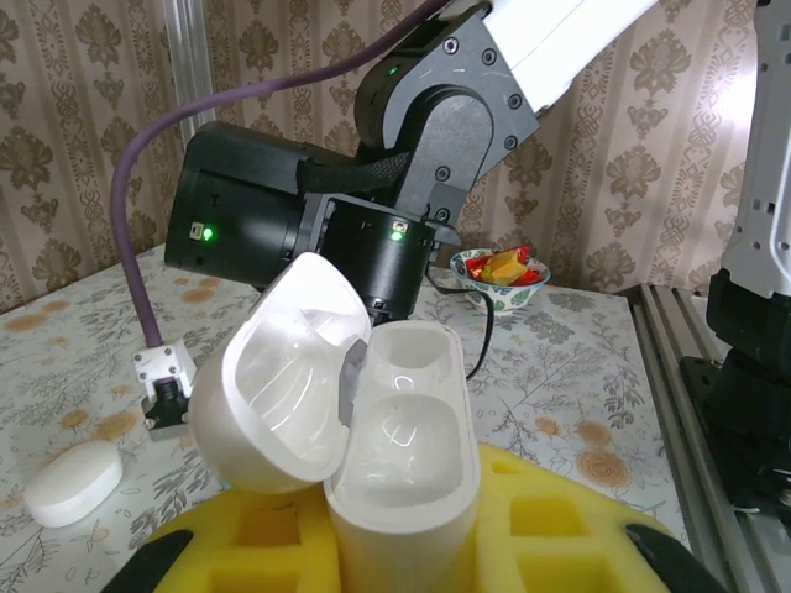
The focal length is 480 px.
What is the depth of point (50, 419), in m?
0.40
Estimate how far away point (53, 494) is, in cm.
30.1
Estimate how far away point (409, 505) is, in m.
0.06
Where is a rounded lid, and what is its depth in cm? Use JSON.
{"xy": [278, 371], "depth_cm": 7.0}
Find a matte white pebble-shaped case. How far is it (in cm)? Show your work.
Position in the image: (74, 482)
Opposite edges: (57, 458), (95, 508)
Size in pixels = √((95 − 57)² + (508 − 458)²) = 63 px
Physical size ≈ 4.4 cm
Distance = focal length × physical size ÷ size in pixels = 480 × 4.4 ÷ 63 = 33.5 cm
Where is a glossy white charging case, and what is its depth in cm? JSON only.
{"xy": [408, 457], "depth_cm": 6.8}
